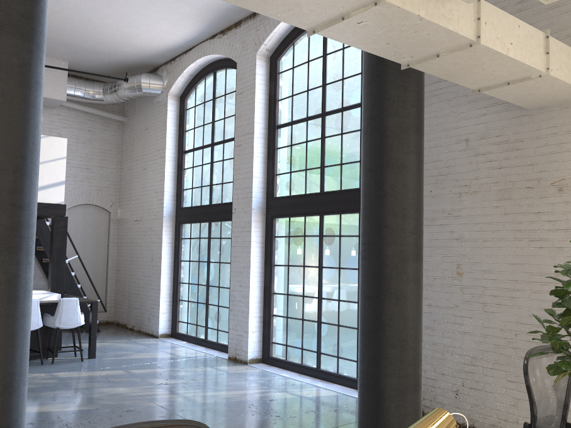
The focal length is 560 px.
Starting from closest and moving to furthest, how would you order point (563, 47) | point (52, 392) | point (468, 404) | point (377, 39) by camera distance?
point (377, 39) → point (563, 47) → point (468, 404) → point (52, 392)

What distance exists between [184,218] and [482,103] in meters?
6.67

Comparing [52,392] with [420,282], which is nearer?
[420,282]

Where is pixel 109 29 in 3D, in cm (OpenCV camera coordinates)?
(-302, -315, 966)

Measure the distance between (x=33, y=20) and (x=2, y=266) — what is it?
1.23 m

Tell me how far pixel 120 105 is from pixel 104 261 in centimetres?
356

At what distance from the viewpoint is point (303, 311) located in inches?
309

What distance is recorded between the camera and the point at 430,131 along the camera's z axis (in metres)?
5.92

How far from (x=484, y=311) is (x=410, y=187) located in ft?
5.33

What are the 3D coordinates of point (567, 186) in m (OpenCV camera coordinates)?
(2.41, -0.23, 4.72)

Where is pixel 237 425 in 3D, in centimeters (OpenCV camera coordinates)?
(-46, 203, 535)

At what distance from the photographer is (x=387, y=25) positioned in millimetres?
3286

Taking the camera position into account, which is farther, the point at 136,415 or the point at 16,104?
the point at 136,415

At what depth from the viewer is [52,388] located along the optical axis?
6687 millimetres

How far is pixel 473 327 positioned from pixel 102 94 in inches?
367

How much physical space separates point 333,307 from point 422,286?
2932 mm

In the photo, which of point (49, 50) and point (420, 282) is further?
point (49, 50)

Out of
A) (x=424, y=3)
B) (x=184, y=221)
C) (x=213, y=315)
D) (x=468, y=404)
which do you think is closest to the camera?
(x=424, y=3)

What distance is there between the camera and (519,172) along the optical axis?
5080 millimetres

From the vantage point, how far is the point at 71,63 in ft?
37.6

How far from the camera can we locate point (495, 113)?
5.31 metres

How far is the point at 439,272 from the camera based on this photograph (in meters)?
5.70

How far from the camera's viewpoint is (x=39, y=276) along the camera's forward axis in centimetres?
1162
